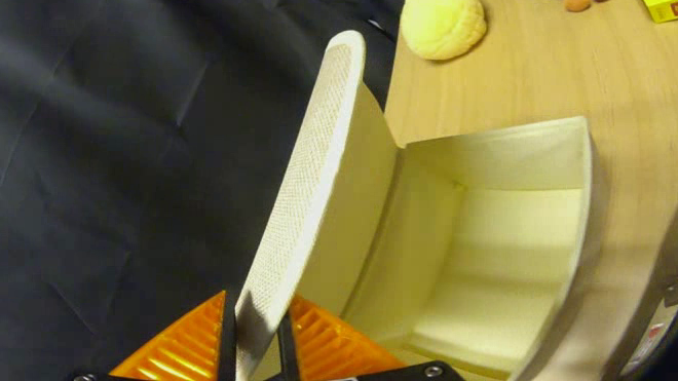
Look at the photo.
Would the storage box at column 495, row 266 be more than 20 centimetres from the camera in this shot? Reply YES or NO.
YES

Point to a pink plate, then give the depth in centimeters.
I can't answer that: there isn't a pink plate in the photo.

